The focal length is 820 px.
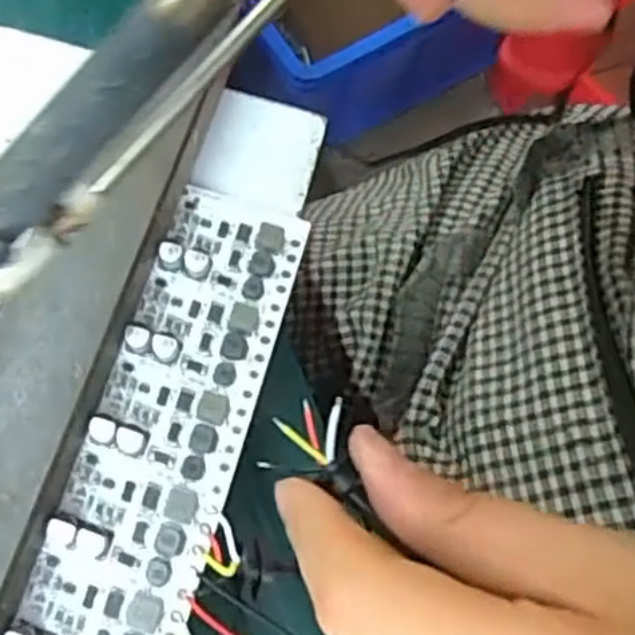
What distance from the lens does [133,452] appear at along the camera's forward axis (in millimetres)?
202

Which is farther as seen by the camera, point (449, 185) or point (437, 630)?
point (449, 185)

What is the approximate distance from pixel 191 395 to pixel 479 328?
17.9cm

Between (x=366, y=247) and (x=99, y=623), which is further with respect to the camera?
(x=366, y=247)

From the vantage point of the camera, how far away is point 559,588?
166 mm

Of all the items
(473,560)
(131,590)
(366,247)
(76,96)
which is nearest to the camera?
(76,96)

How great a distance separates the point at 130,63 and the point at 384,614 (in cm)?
10.0

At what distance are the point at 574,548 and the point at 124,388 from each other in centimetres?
10.4

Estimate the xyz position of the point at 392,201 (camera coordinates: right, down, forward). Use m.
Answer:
(0.037, -0.060, 0.420)

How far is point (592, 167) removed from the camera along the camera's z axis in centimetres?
36.3

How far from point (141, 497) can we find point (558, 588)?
0.091 metres

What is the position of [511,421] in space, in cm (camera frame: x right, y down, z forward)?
(6.8, 3.6, 32.1)

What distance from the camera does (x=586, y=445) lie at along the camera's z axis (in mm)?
300

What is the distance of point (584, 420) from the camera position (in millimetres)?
305

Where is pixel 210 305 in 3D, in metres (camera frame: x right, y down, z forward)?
(-0.028, -0.003, 0.215)

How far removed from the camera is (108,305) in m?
0.196

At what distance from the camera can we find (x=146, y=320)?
21.1 cm

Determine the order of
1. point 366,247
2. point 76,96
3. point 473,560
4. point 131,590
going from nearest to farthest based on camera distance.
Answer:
1. point 76,96
2. point 473,560
3. point 131,590
4. point 366,247

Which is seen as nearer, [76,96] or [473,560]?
[76,96]

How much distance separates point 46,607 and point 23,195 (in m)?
0.104

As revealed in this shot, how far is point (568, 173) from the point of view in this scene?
1.218 ft

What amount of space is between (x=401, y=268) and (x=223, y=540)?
0.645 ft

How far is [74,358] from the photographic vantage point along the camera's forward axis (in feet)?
0.630
